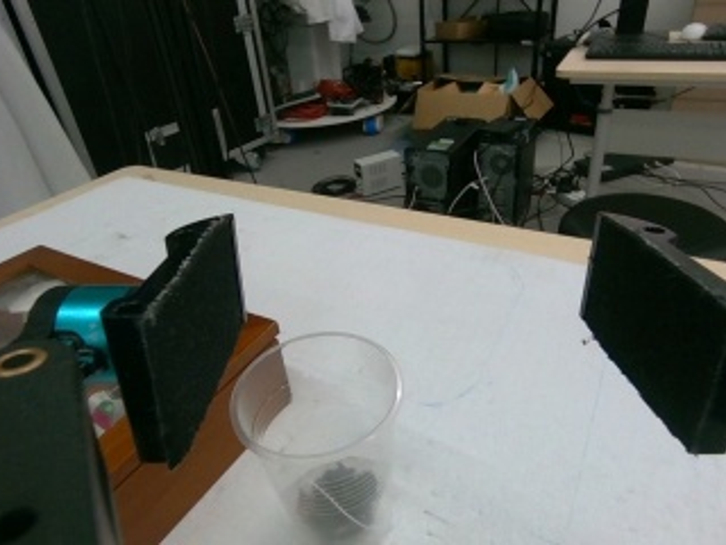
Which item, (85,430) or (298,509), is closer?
(85,430)

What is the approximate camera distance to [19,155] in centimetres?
167.8

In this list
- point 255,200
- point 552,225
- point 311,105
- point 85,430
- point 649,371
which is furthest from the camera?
point 311,105

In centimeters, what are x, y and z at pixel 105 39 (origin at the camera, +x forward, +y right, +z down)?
(181.3, -94.2, -85.2)

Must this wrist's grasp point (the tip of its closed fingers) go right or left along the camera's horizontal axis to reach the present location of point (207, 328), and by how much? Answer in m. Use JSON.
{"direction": "left", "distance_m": 0.039}

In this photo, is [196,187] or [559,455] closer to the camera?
[559,455]

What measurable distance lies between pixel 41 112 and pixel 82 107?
0.165 m

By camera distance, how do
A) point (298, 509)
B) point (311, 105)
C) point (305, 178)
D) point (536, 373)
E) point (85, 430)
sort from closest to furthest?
point (85, 430) → point (298, 509) → point (536, 373) → point (305, 178) → point (311, 105)

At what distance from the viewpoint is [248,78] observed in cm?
255.2

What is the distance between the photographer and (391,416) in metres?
0.186

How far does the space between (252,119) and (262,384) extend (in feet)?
8.584

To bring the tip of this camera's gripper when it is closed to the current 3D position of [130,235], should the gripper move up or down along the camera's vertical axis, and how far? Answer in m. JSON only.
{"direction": "up", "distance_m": 0.048}

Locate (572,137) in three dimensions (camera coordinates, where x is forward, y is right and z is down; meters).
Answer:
(2.641, 1.139, -0.733)

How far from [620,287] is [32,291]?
39.6cm

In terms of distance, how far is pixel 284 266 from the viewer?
46.3 centimetres

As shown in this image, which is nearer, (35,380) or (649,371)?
(35,380)

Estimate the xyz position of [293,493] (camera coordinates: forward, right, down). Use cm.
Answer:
(19.4, -2.7, 8.7)

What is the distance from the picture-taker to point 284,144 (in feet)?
9.676

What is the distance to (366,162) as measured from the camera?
2167 millimetres

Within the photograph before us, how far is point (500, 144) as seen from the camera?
170.3 cm

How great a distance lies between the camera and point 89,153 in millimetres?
1917

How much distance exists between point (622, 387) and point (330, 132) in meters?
2.953

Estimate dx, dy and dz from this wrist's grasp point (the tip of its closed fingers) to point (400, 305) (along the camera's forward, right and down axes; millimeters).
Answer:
(285, 19, 20)

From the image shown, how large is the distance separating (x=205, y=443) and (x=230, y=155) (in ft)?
7.859

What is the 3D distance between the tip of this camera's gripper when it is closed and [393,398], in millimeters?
98

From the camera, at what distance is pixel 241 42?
8.081 ft

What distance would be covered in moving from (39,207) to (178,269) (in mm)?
709
